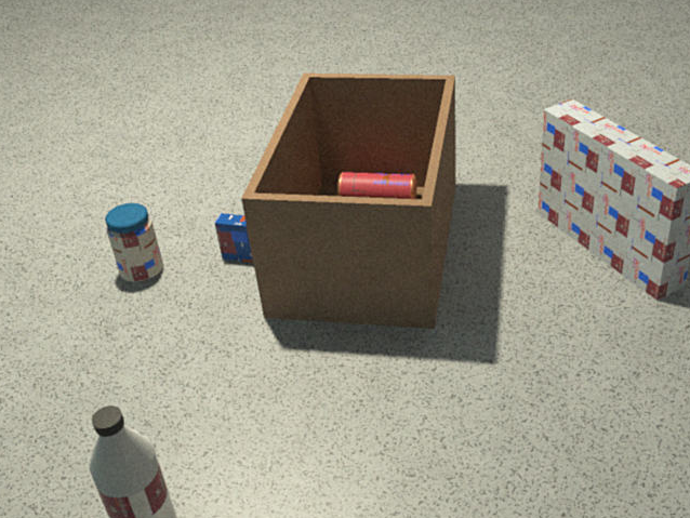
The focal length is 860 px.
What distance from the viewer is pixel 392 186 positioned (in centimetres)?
147.4

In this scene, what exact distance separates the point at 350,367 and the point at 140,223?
0.408 m

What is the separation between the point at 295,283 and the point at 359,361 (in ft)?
0.482

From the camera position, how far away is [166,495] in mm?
962

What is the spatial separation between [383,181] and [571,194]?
0.323m

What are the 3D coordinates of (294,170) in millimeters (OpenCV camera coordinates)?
(-81, -144, 1385)

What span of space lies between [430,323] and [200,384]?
339 millimetres

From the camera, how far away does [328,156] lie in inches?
60.67

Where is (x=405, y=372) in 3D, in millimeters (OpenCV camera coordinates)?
(84, 158, 1192)

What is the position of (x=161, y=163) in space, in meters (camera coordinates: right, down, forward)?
(-0.360, -0.187, 1.689)

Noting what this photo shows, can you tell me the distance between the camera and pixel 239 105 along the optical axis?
1.857 metres

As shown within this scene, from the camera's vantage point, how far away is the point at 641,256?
125.5cm

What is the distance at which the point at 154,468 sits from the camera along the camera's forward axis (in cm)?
92.5

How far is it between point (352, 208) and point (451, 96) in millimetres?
326

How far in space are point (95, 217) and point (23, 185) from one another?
0.212 metres

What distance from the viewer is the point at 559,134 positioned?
4.342 ft

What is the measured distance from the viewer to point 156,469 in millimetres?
931

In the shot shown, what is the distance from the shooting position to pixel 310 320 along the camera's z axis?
1292mm
